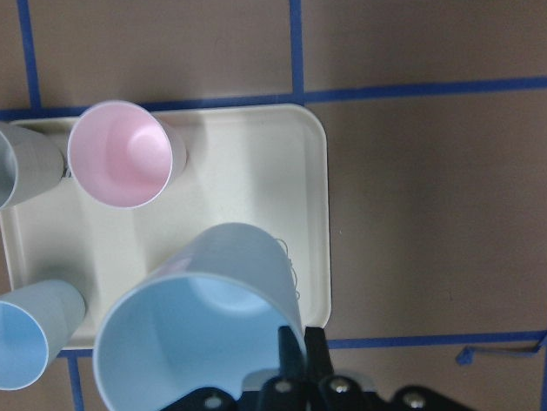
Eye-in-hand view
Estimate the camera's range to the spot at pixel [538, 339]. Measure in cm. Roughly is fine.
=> 41 centimeters.
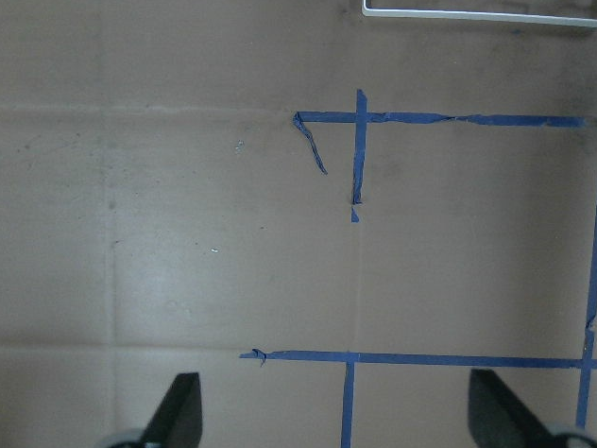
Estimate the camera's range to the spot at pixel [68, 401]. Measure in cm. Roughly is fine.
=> 46 centimeters.
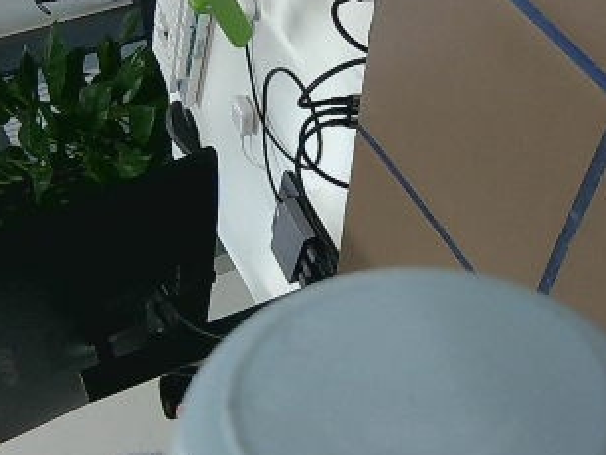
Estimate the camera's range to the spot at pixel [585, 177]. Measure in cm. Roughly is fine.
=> 54 centimeters.
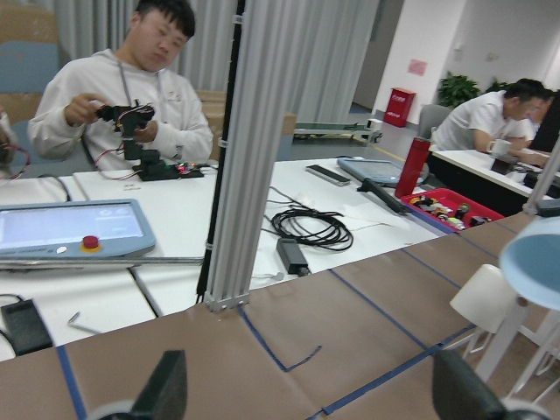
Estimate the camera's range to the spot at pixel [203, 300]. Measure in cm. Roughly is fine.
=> 58 centimeters.
